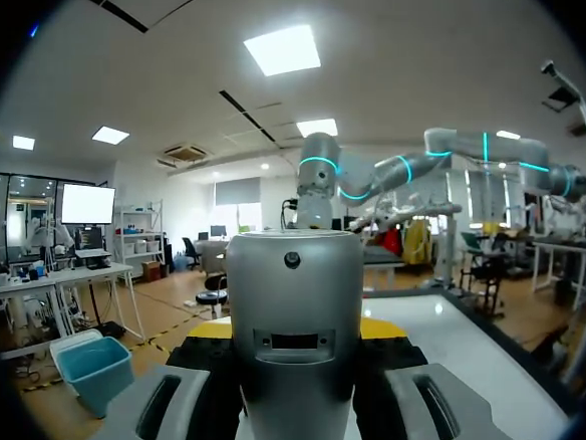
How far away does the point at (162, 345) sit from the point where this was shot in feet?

4.7 ft

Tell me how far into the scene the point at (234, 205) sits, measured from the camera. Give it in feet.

17.6 ft

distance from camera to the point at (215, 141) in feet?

11.6 ft

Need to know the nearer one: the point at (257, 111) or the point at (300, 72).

The point at (300, 72)

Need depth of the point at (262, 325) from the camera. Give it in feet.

0.2 ft

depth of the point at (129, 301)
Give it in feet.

7.5 ft

